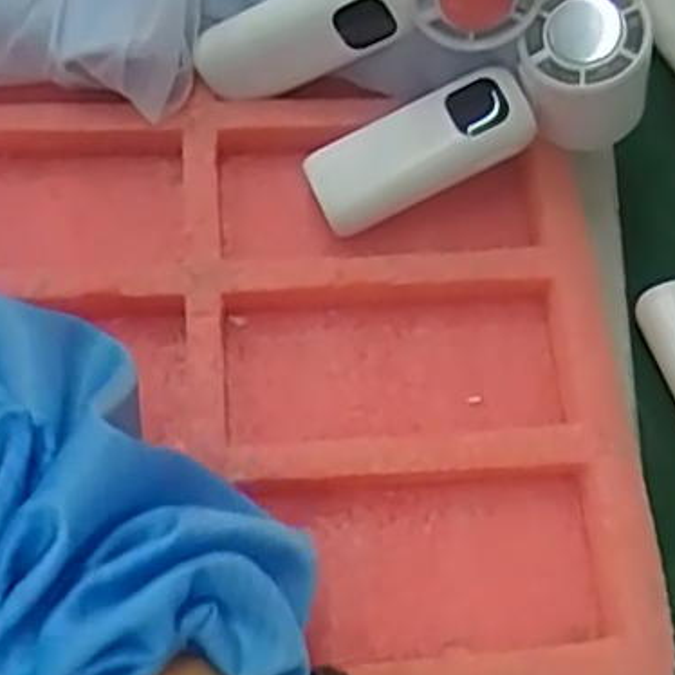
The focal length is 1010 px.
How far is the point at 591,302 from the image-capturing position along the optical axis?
422mm

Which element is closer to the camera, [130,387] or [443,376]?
[130,387]

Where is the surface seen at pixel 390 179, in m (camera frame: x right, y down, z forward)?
(0.023, -0.069, 0.440)

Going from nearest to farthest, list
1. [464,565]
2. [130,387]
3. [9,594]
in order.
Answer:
[9,594] → [130,387] → [464,565]

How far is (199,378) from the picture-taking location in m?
0.41

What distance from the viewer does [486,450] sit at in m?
0.39

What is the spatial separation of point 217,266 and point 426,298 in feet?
0.29

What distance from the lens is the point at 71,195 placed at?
0.46 meters

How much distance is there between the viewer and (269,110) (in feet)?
1.52

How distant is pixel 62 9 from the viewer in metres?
0.44

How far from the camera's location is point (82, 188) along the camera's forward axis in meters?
0.46

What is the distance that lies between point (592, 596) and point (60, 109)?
306 mm

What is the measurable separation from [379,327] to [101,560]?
0.18 m

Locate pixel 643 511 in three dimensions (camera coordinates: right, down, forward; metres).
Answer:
(0.116, 0.066, 0.380)

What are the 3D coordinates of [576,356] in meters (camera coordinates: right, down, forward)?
(0.099, 0.008, 0.415)

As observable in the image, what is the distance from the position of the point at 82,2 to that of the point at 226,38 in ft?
0.21

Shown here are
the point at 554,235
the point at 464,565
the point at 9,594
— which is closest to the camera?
the point at 9,594

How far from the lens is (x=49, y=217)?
1.502 feet

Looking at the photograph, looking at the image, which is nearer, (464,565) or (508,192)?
(464,565)

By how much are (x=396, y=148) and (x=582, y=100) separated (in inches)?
3.23

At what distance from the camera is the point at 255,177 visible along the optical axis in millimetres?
462

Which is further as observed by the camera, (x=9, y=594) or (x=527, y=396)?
(x=527, y=396)

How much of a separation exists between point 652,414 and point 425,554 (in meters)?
0.12
